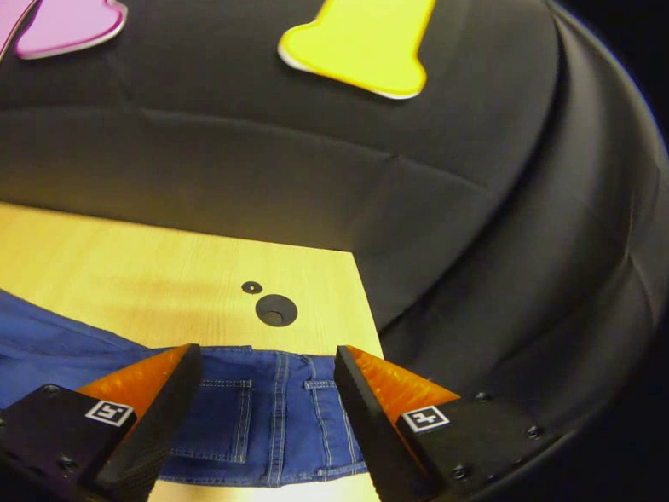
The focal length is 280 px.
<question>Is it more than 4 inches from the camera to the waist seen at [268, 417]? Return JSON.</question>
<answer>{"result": true}</answer>
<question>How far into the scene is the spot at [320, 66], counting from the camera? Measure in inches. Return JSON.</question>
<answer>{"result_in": 8.0}</answer>
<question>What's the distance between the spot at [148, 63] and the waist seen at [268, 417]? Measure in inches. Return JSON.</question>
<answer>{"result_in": 15.9}</answer>
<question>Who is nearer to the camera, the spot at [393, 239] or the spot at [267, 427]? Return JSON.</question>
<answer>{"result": "spot at [267, 427]"}</answer>
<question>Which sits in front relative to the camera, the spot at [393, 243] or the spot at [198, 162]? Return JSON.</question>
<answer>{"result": "spot at [198, 162]"}</answer>
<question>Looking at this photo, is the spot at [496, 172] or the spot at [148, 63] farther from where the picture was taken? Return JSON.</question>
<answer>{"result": "spot at [496, 172]"}</answer>
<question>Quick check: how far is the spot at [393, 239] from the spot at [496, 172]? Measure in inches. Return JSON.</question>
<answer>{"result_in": 8.7}</answer>
